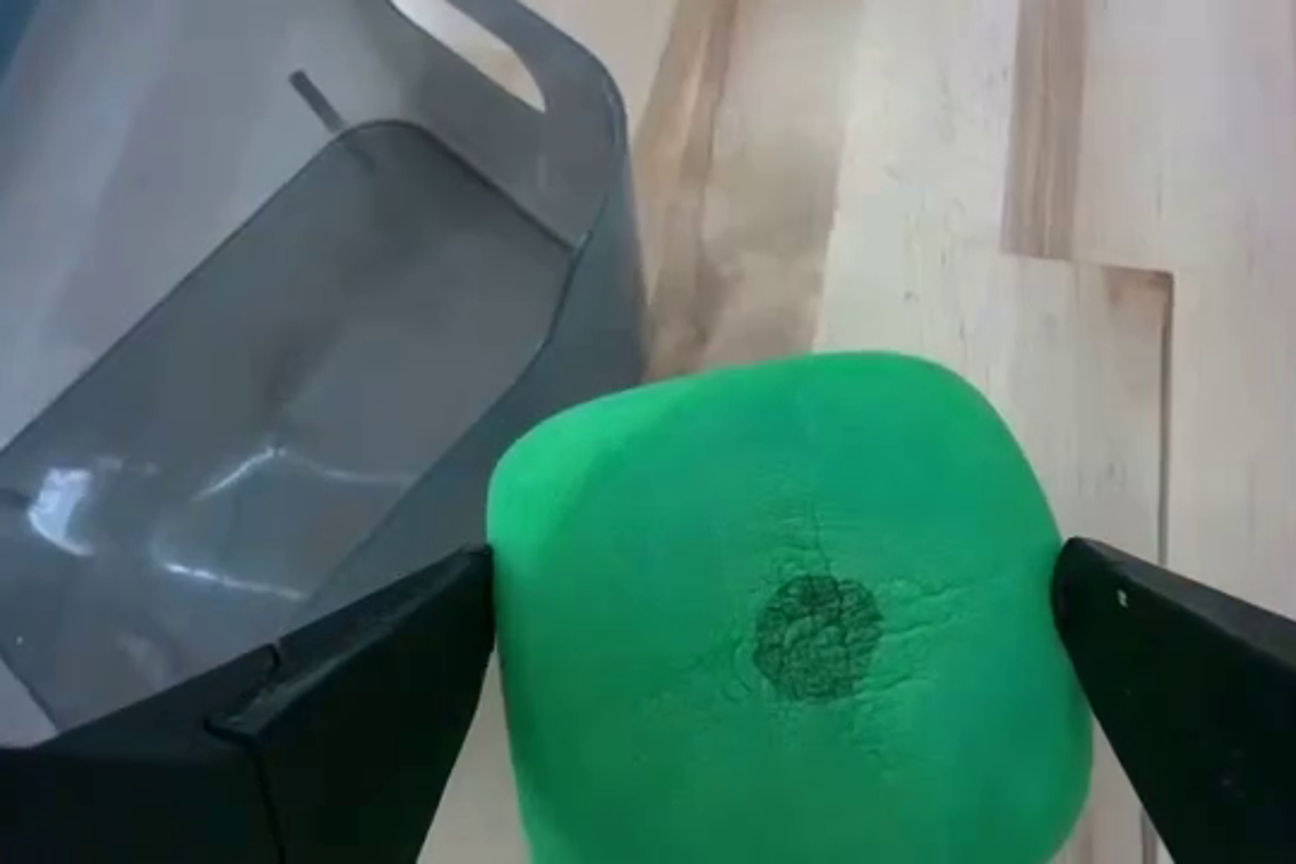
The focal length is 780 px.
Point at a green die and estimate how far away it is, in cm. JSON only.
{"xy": [786, 610], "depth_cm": 9.2}
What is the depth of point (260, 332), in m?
0.202
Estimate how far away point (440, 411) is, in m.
0.191
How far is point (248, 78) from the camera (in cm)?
20.0
